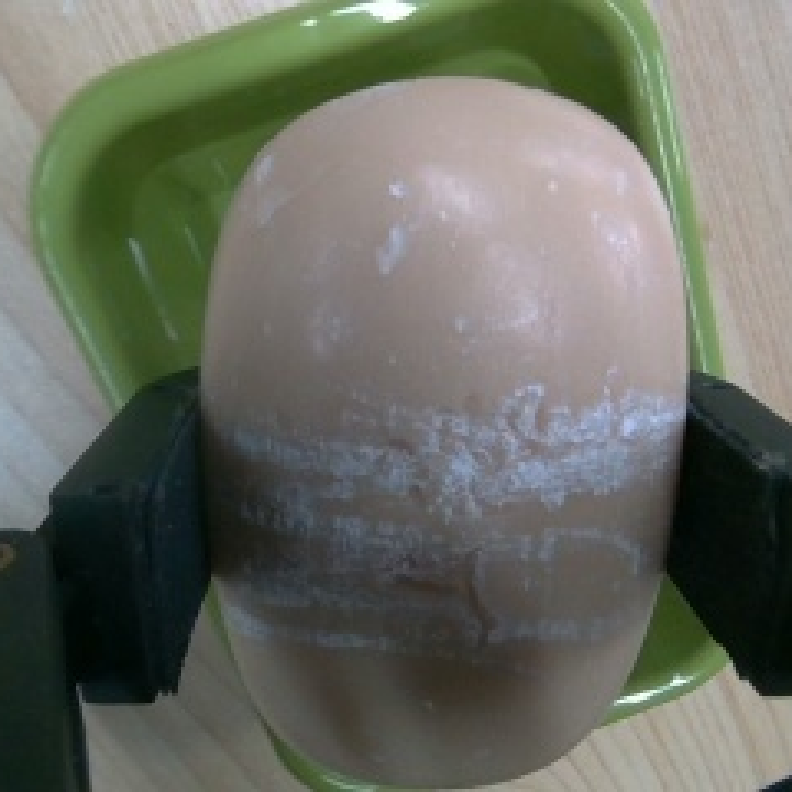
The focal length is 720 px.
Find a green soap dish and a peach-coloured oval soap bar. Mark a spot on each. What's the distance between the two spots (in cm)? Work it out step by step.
Green soap dish: pixel (156, 140), depth ≈ 10.2 cm
Peach-coloured oval soap bar: pixel (443, 334), depth ≈ 7.2 cm
Difference across the image ≈ 4.9 cm
Depth difference = 10.2 - 7.2 = 3.0 cm
Total distance = sqrt(difference across the image^2 + depth difference^2) = sqrt(4.9^2 + 3.0^2) = 5.7 cm
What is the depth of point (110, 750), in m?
0.16
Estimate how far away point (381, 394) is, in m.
0.07
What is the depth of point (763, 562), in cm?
7.4
